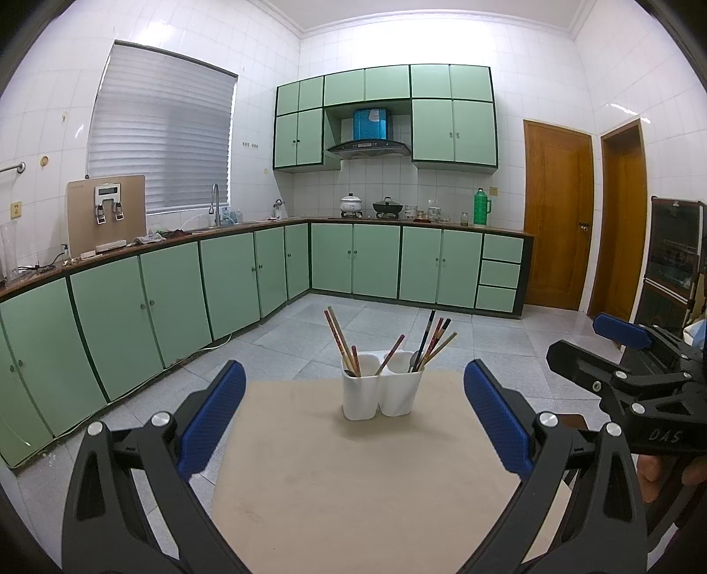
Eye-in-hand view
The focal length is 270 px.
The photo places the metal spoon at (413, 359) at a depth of 0.50 m.
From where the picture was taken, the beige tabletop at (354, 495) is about 0.32 m away.
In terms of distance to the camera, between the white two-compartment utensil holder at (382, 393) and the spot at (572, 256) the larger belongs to the spot at (572, 256).
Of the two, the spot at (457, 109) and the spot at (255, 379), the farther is the spot at (457, 109).
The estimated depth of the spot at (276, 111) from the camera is 2.52 m.
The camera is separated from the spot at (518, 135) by 2.10 m.
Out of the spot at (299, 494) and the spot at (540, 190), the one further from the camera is the spot at (540, 190).
